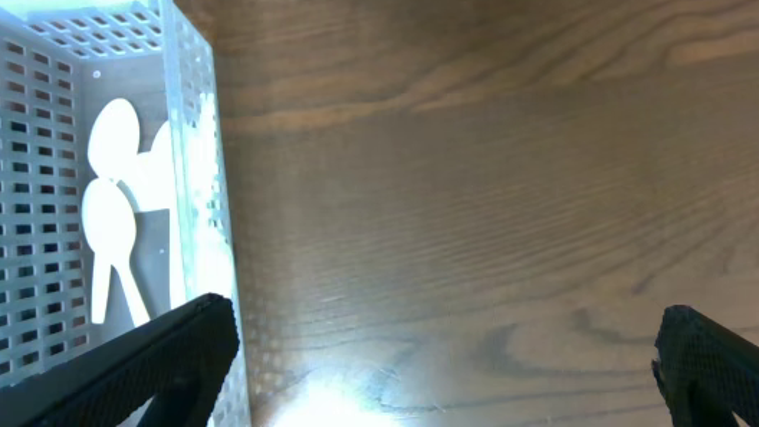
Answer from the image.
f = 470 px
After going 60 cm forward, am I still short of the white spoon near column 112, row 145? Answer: no
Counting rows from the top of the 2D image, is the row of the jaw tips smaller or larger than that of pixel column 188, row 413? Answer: smaller
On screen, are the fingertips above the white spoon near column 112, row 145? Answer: no
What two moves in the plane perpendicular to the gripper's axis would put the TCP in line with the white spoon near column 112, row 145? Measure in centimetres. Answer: left 25.6 cm, down 6.3 cm
